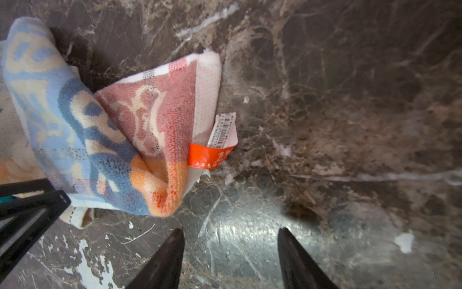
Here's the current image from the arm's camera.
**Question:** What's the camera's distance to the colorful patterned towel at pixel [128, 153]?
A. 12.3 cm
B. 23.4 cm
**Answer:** A

